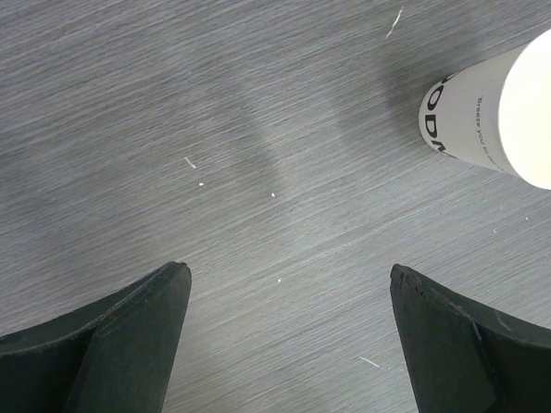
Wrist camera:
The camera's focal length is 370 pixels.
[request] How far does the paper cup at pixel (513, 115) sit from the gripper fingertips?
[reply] About 144 millimeters from the paper cup at pixel (513, 115).
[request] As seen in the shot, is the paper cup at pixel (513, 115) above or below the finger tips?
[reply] The paper cup at pixel (513, 115) appears above the finger tips in the shot.
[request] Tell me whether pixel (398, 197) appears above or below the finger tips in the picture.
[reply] In the picture, pixel (398, 197) is above the finger tips.
